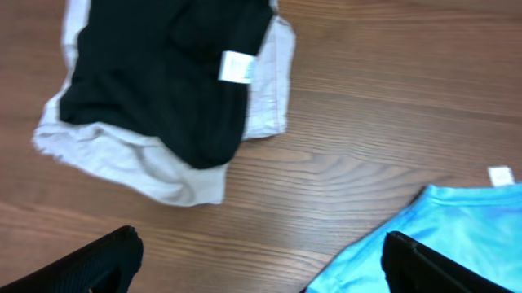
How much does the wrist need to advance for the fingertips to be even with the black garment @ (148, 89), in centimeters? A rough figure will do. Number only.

18

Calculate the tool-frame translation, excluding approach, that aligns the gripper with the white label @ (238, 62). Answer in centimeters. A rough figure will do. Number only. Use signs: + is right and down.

(-2, -4)

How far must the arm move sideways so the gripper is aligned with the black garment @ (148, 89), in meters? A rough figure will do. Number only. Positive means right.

-0.11

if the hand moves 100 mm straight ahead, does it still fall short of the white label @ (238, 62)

yes

